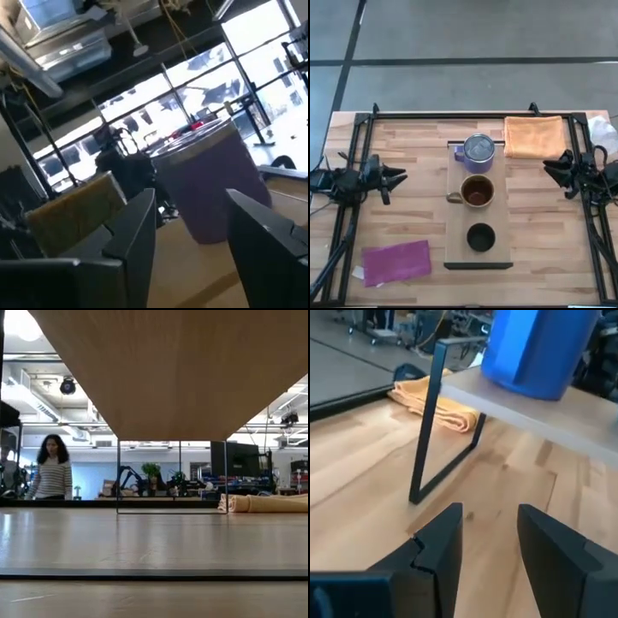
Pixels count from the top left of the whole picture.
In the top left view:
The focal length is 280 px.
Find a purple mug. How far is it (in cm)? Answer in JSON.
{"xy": [210, 180], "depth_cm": 26.8}
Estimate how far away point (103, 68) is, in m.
4.670
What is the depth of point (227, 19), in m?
4.729
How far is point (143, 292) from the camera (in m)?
0.079
